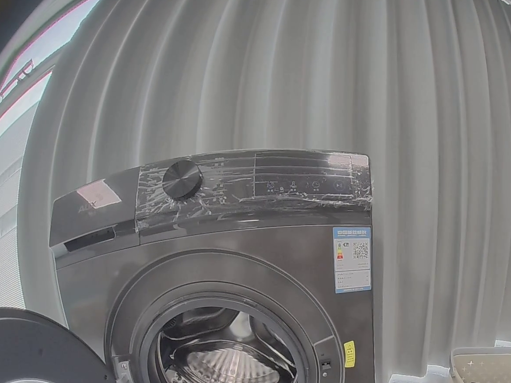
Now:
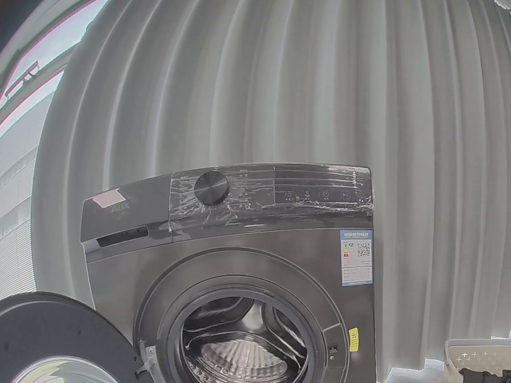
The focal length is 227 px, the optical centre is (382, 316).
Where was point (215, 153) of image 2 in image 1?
[202, 147]
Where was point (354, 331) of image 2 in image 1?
[349, 344]
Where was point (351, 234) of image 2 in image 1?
[346, 232]
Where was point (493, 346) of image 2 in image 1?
[501, 354]
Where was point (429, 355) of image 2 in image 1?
[432, 360]
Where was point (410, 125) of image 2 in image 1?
[412, 118]
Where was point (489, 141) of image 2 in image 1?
[494, 137]
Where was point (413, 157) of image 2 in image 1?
[415, 151]
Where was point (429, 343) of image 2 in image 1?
[431, 349]
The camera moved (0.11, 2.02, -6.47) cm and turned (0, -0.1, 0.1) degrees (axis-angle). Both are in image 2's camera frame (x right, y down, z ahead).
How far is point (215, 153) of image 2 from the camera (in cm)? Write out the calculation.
Match in image 1: (202, 147)
Lens distortion: too large to triangulate
Depth: about 55.7 cm
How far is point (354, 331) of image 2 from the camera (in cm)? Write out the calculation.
Match in image 1: (349, 344)
Lens distortion: small
Without the rotation = (349, 344) rotated by (0, 0.1, -0.1) degrees = (349, 344)
Parallax in y = 344 - 331 = 13 px
Pixels from centre = 344 - 316 = 28 px
Depth = (focal length * move down - pixels from centre * move ahead) / parallax = (227 * 2.02 - 28 * (-6.47)) / 13 = (458.54 - (-181.16)) / 13 = 639.7 / 13 = 49.2 cm
